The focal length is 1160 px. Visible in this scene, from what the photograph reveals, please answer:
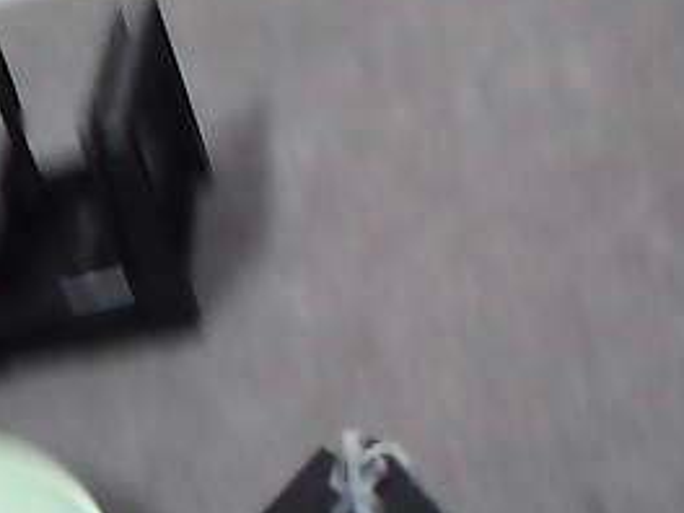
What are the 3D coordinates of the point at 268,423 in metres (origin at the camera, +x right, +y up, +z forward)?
(-0.023, -0.051, 0.358)

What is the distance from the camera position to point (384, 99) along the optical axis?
1.734 ft

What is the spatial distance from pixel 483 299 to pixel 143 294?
115mm

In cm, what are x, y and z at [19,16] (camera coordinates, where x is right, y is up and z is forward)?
(-20.0, 14.9, 73.1)

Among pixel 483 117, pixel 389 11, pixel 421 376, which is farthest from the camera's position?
pixel 389 11

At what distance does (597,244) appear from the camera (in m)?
0.40

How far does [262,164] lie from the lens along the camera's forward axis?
501mm

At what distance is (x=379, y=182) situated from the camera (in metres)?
0.47

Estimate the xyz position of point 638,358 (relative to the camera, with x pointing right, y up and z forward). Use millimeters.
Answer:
(88, -30, 345)

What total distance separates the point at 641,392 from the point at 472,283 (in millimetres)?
80

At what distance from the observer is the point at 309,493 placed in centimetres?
11.4

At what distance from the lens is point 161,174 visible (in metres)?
0.41

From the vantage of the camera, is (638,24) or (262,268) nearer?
(262,268)

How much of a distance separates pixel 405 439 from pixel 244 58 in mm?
313

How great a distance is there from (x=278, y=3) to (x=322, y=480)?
56.2 cm

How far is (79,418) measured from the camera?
0.38 m

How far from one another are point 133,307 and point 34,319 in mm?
35

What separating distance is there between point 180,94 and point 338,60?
0.360 feet

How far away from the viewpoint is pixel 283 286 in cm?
42.0

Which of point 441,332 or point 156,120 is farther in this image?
point 156,120

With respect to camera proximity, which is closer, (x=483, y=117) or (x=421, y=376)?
(x=421, y=376)

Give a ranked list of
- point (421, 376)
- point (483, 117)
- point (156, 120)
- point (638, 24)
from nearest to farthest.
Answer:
1. point (421, 376)
2. point (156, 120)
3. point (483, 117)
4. point (638, 24)

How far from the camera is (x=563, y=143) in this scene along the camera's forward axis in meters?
0.46
